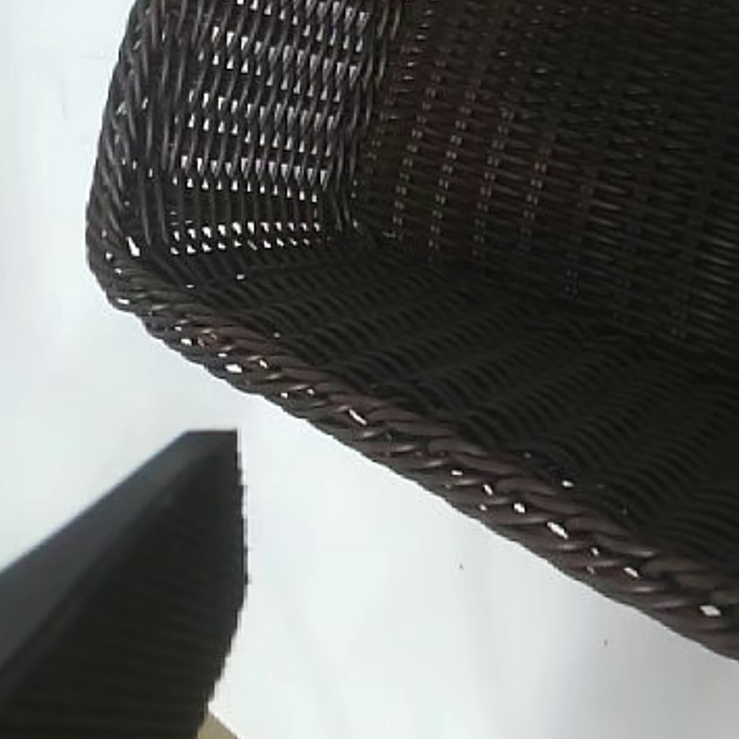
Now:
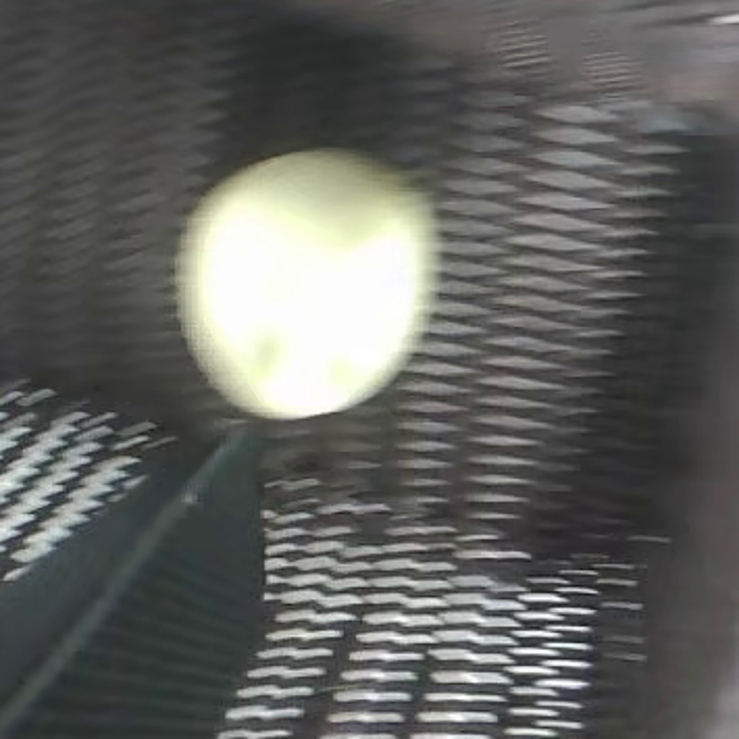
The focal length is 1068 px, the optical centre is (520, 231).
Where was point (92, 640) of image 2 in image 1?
on the gripper
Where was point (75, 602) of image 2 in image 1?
on the gripper
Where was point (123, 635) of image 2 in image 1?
on the gripper
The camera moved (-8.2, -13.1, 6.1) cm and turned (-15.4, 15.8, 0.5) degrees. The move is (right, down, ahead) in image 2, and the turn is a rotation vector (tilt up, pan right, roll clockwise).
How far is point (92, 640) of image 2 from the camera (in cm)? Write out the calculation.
In image 1: it moves with the camera, so can't triangulate
Depth ≈ 8.0 cm
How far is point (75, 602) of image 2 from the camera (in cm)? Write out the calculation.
In image 1: it moves with the camera, so can't triangulate
Depth ≈ 8.3 cm
